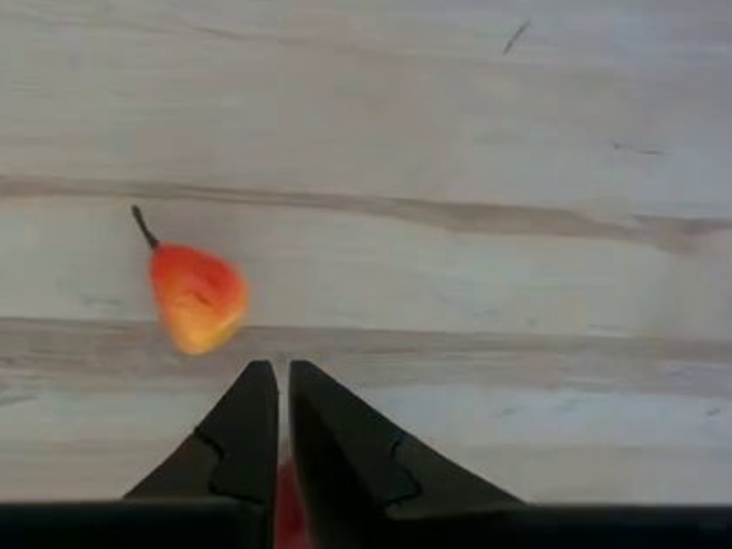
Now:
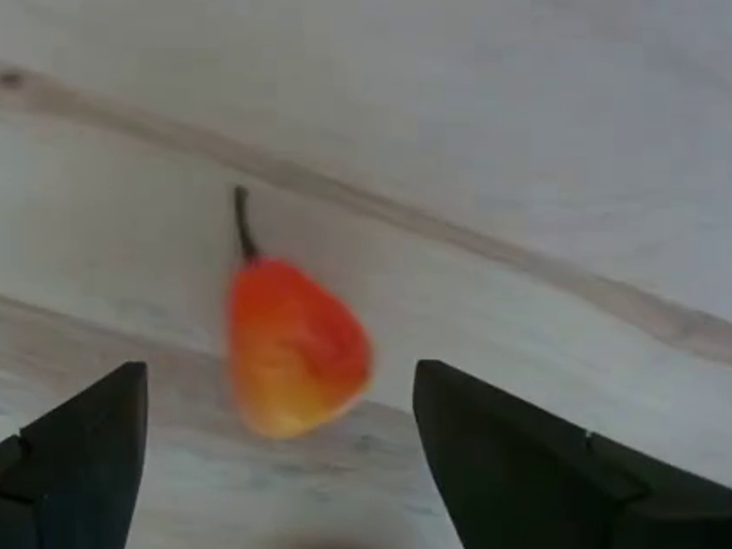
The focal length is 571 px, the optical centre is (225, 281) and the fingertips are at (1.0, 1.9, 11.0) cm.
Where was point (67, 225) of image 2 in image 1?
[42, 260]
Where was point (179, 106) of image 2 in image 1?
[90, 168]
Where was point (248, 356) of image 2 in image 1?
[166, 305]
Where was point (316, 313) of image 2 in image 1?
[201, 267]
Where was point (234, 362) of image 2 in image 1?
[161, 311]
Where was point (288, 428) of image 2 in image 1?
[201, 341]
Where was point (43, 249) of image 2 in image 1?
[30, 280]
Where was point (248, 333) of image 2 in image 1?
[163, 292]
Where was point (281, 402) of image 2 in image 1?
[192, 326]
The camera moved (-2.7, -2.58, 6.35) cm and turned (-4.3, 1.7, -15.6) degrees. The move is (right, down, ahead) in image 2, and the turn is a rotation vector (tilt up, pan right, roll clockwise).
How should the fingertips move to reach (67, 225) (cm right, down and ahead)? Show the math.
In image 1: (42, 260)
Lens distortion: small
With the camera's turn undone = (42, 260) rotated by (4.3, -1.7, 15.6) degrees = (40, 165)
Shift in y = 165 − 225 = -60 px
Pixels from centre = 165 − 281 = -116 px
Depth = (focal length × move down − pixels from centre × move ahead) ÷ shift = (571 × (-2.58) − (-116) × 6.35) ÷ (-60) = (-1473.18 − (-736.6)) ÷ (-60) = -736.58 ÷ (-60) = 12.3 cm
Right of the camera = (x − centre x) × depth ÷ focal length = (67 − 225) × 12.3 ÷ 571 = -3.4 cm
Down from the camera = (y − centre y) × depth ÷ focal length = (225 − 281) × 12.3 ÷ 571 = -1.2 cm
Offset = (right, down, depth) − fingertips = (-3.4, -1.2, 12.3) − (1.0, 1.9, 11.0) = (-4.4, -3.1, 1.3) cm
Would closing now pinch that exact spot? no
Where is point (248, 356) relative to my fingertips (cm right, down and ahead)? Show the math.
In image 1: (166, 305)
Lens distortion: small
With the camera's turn undone = (166, 305) rotated by (4.3, -1.7, 15.6) degrees = (150, 244)
Shift in y = 244 − 356 = -112 px
Pixels from centre = 244 − 281 = -37 px
Depth = (focal length × move down − pixels from centre × move ahead) ÷ shift = (571 × (-2.58) − (-37) × 6.35) ÷ (-112) = (-1473.18 − (-234.95)) ÷ (-112) = -1238.23 ÷ (-112) = 11.1 cm
Right of the camera = (x − centre x) × depth ÷ focal length = (248 − 225) × 11.1 ÷ 571 = 0.4 cm
Down from the camera = (y − centre y) × depth ÷ focal length = (356 − 281) × 11.1 ÷ 571 = 1.5 cm
Offset = (right, down, depth) − fingertips = (0.4, 1.5, 11.1) − (1.0, 1.9, 11.0) = (-0.6, -0.4, 0.1) cm
Would closing now pinch that exact spot? yes
